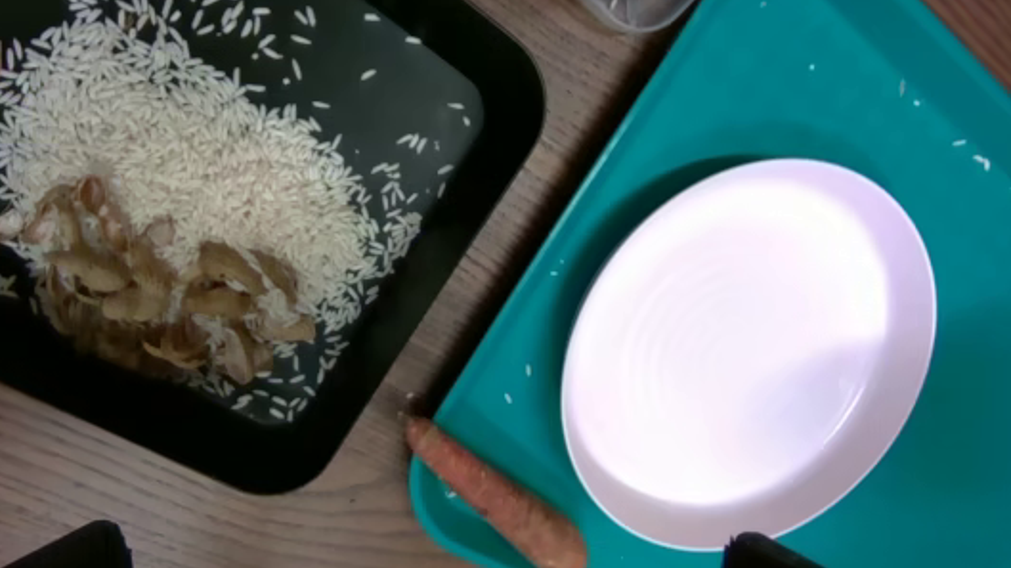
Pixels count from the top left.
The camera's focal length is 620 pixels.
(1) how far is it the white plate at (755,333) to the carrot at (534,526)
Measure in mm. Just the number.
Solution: 138
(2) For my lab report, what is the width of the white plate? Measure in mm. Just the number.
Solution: 188
